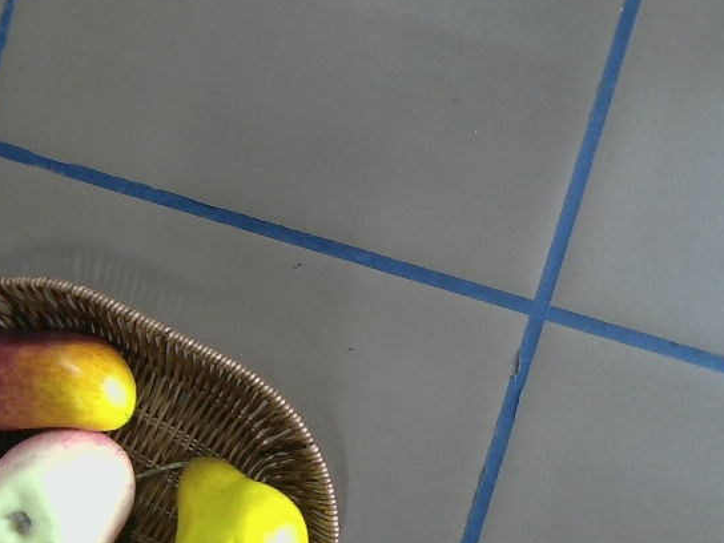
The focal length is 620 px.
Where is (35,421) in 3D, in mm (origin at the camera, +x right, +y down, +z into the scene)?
(-186, 85, 348)

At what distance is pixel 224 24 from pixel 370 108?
0.374ft

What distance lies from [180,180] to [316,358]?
149 mm

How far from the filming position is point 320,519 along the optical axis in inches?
14.28

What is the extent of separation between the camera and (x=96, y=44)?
1.342 feet

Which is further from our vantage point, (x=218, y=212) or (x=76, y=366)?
(x=218, y=212)

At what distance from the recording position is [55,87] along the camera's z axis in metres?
0.409

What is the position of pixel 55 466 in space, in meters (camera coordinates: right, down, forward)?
(-0.167, 0.106, 0.334)

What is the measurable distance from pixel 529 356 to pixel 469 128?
0.153 meters

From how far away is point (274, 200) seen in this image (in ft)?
1.329

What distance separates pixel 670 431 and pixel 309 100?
31.7 cm

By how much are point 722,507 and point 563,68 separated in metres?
0.299

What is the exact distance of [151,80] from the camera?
0.408 meters

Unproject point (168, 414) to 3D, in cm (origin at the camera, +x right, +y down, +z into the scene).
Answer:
(-12.5, 9.3, 39.8)

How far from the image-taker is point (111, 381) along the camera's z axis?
0.358 meters

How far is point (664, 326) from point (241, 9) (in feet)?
1.136

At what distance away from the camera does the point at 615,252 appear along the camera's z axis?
1.312 ft

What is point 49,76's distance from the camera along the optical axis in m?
0.410

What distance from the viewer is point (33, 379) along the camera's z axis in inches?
13.58

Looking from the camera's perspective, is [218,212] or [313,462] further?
[218,212]
